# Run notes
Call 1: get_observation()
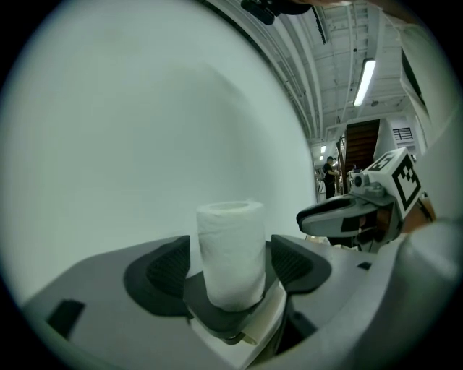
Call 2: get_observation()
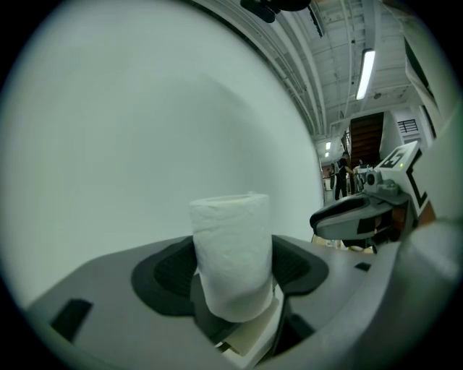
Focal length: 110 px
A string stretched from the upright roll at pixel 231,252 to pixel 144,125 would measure 166 millimeters.
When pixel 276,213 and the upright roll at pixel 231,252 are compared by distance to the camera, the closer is the upright roll at pixel 231,252.
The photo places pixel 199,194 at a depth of 154 millimeters.
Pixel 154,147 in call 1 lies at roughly 108 millimeters from the camera.
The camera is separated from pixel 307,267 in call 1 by 41 millimeters.
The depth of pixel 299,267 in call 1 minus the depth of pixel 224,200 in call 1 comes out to -137 millimeters.
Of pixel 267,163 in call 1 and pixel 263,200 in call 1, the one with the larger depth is pixel 267,163 in call 1.
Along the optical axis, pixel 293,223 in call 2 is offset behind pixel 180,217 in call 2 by 320 millimeters.
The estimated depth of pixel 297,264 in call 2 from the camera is 50 millimeters.
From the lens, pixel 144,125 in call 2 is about 105 millimeters away.
